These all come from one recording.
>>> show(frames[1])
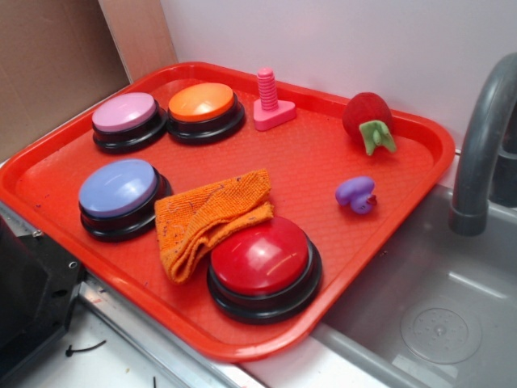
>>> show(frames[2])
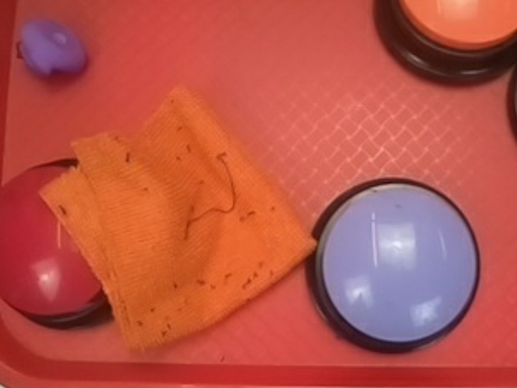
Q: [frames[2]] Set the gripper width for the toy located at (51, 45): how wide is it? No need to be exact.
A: 3 centimetres or so.
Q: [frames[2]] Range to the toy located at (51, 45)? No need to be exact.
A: The camera is 28 centimetres from the toy located at (51, 45).
